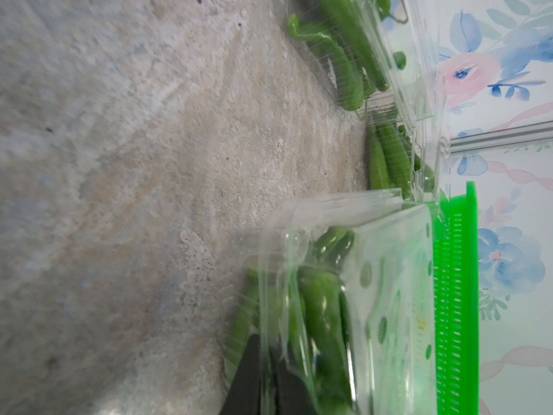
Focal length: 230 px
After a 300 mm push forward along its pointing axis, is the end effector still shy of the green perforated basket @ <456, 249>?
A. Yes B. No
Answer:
B.
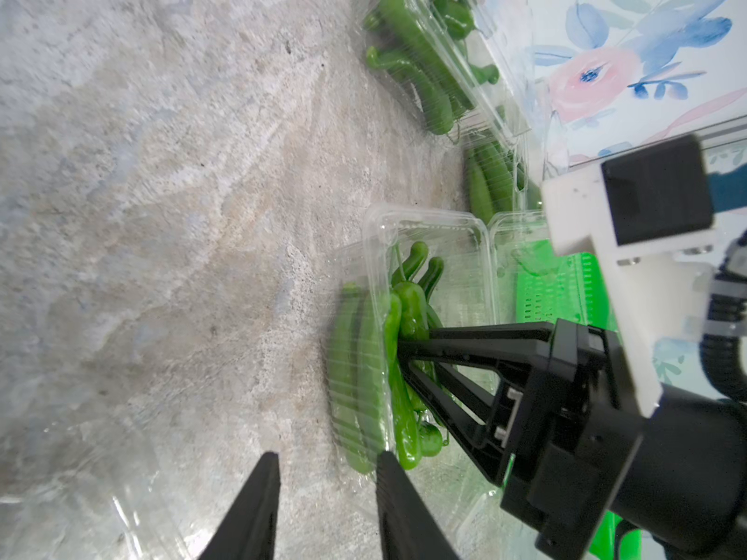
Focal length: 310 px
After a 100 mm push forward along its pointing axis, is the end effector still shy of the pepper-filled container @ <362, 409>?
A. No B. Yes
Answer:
A.
